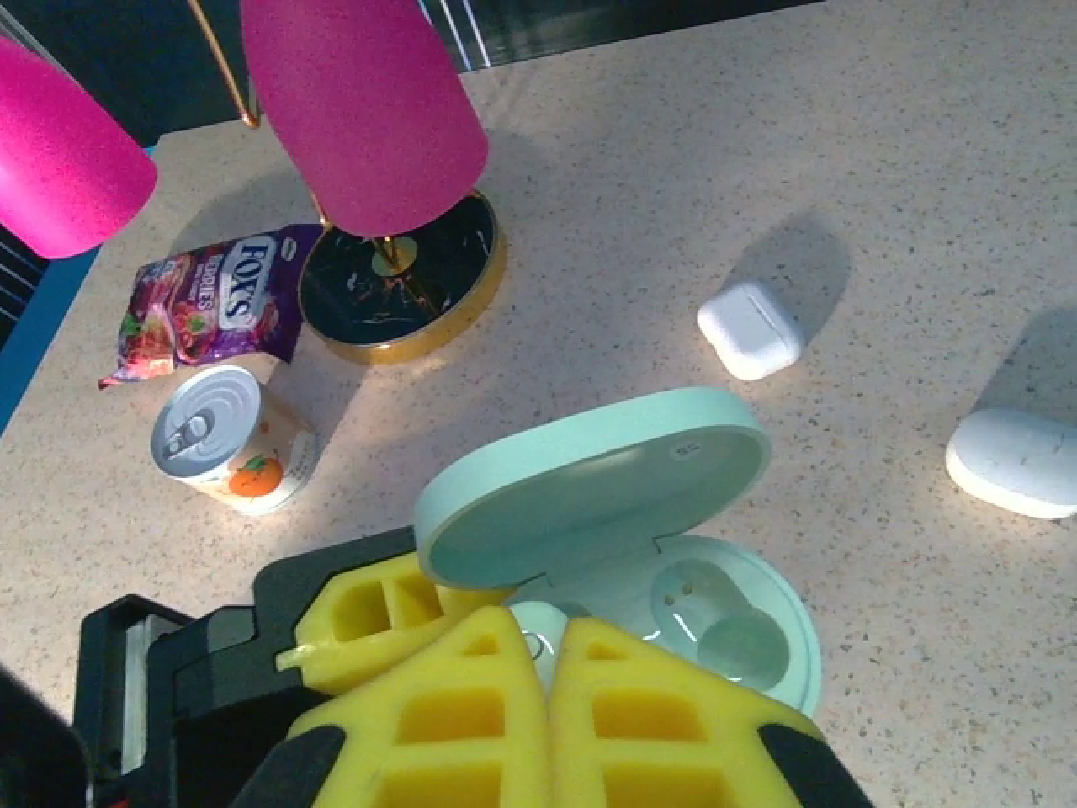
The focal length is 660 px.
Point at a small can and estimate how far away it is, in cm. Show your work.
Position in the image: (228, 438)
Opposite edges: (174, 394), (292, 497)
Span in the image = sqrt((292 - 174)^2 + (497 - 394)^2) = 157 px
Real span ≈ 9.6 cm
Distance from the camera = focal length * real span / span in the image = 660 * 9.6 / 157 = 40.4 cm
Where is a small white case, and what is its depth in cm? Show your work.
Position in the image: (749, 329)
Opposite edges: (725, 290), (777, 370)
Span in the image = sqrt((777 - 725)^2 + (370 - 290)^2) = 95 px
Real span ≈ 5.5 cm
Distance from the camera = focal length * real span / span in the image = 660 * 5.5 / 95 = 38.2 cm
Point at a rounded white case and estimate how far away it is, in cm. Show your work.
Position in the image: (1013, 460)
Opposite edges: (1005, 508), (1024, 412)
Span in the image = sqrt((1024 - 1005)^2 + (508 - 412)^2) = 98 px
Real span ≈ 4.4 cm
Distance from the camera = focal length * real span / span in the image = 660 * 4.4 / 98 = 29.6 cm
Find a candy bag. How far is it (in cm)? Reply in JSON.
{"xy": [204, 303], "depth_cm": 48.0}
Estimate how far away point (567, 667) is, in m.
0.075
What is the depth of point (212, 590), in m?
0.403
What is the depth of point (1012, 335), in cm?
33.8
